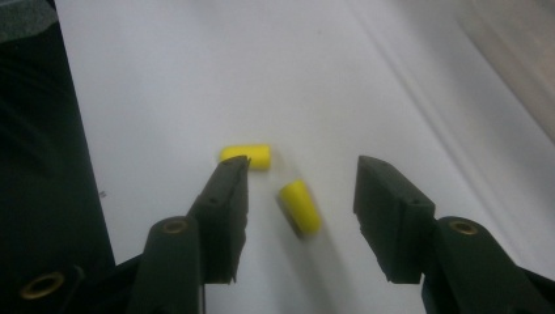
[request] How wide does the hand have to open to take the small yellow earplug @ (295,198)? Use cm. Digits only.
[reply] 1.1
[request] What is the maximum extent of the small yellow earplug @ (295,198)? Use cm. Digits only.
[reply] 2.6
